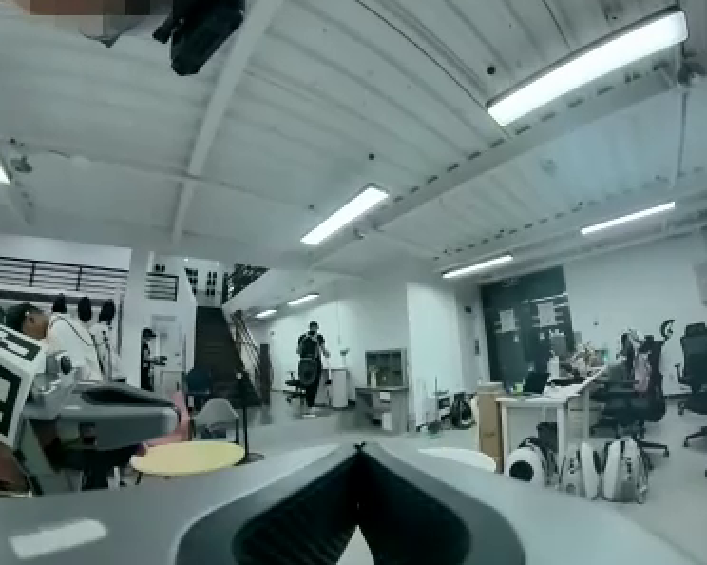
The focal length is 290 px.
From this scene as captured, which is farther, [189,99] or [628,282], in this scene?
[628,282]

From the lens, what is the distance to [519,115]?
137.9cm

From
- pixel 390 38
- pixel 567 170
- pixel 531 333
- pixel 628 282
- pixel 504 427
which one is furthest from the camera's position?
pixel 531 333

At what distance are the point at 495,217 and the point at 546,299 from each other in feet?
6.390

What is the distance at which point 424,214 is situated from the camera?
334.5 centimetres

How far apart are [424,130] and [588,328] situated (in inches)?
154.52

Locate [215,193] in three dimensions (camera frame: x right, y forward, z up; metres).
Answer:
(-1.389, 2.719, 0.916)

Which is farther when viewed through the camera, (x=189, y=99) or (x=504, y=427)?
(x=504, y=427)

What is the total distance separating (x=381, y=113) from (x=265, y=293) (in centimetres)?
404.7

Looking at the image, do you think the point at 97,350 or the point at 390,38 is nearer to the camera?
the point at 390,38

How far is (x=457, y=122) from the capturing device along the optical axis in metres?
1.959

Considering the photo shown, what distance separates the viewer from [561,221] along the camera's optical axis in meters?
3.238

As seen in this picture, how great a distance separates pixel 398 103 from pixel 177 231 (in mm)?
2716

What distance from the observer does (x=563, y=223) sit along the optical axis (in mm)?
3219

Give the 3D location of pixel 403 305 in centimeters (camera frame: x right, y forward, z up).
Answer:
(77.9, 437.9, -34.9)

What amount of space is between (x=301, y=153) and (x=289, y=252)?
7.232 feet

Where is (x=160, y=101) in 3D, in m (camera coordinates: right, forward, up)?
(-1.269, 1.550, 1.212)

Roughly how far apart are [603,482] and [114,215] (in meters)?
5.350

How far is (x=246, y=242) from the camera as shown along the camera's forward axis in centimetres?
401.0

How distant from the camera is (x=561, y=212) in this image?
317.8 centimetres

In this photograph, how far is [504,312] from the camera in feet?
15.476

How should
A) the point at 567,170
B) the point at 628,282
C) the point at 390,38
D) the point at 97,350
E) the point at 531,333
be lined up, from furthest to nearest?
the point at 531,333 → the point at 628,282 → the point at 567,170 → the point at 97,350 → the point at 390,38

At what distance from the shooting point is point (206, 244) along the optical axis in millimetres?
3694
